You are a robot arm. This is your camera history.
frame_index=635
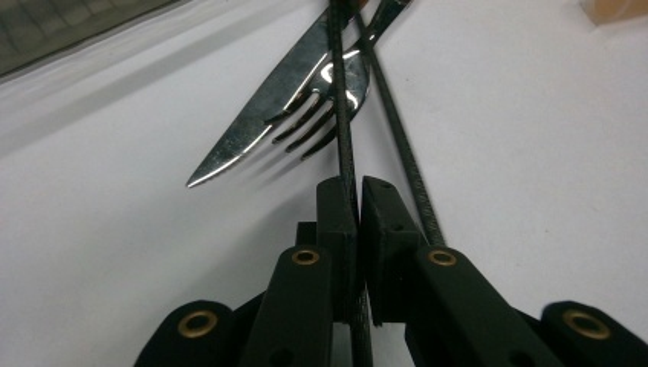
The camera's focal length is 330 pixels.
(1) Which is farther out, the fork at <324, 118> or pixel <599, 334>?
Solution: fork at <324, 118>
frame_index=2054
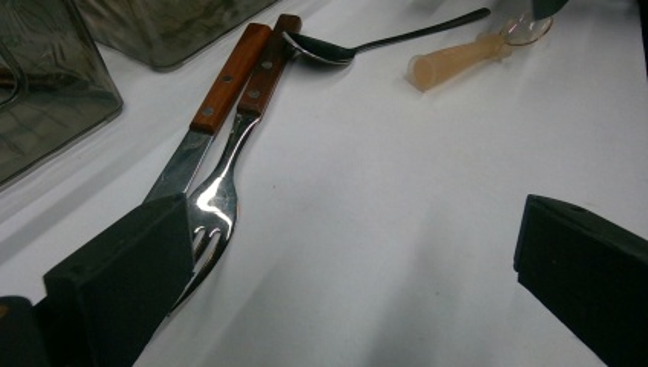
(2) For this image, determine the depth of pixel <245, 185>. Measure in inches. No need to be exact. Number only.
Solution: 6
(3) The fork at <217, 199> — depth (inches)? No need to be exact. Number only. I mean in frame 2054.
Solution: 6
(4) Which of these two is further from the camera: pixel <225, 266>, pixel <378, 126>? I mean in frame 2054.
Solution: pixel <378, 126>
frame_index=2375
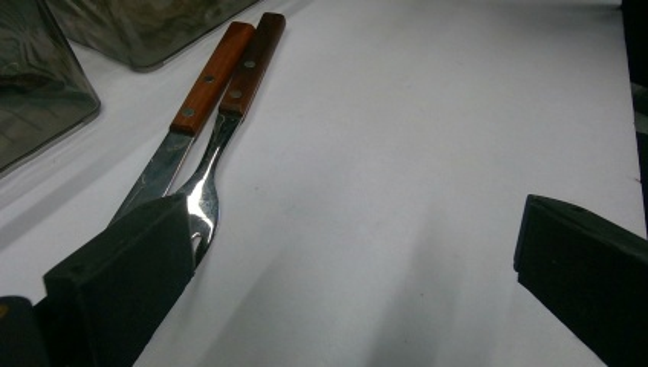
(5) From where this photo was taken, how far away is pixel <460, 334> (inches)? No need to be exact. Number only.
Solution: 5
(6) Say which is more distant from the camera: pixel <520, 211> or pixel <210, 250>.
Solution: pixel <520, 211>
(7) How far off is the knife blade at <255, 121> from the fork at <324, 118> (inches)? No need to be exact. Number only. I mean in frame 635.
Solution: 1
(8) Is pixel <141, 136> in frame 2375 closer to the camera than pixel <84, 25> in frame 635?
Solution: no
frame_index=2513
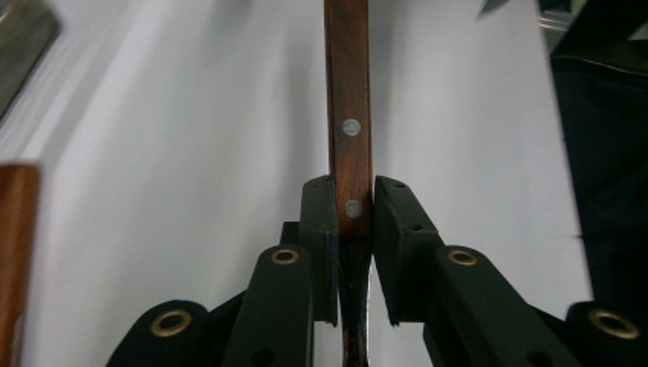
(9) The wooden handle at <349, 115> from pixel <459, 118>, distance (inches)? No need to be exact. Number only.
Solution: 4
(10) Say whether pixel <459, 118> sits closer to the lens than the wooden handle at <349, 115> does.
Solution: no
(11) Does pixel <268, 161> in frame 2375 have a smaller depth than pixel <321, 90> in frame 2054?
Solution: yes
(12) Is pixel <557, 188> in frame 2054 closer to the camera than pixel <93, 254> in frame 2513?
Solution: no
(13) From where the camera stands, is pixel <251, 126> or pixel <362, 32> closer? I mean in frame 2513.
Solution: pixel <362, 32>
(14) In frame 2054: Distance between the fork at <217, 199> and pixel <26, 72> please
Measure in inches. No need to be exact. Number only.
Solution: 3
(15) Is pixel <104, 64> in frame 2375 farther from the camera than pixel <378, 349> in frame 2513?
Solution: yes
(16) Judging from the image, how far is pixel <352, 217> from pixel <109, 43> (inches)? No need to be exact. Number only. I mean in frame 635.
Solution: 5
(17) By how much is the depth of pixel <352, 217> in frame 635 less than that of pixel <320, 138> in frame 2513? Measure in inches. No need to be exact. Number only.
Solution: 3
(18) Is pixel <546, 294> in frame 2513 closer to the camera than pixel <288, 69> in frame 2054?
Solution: yes
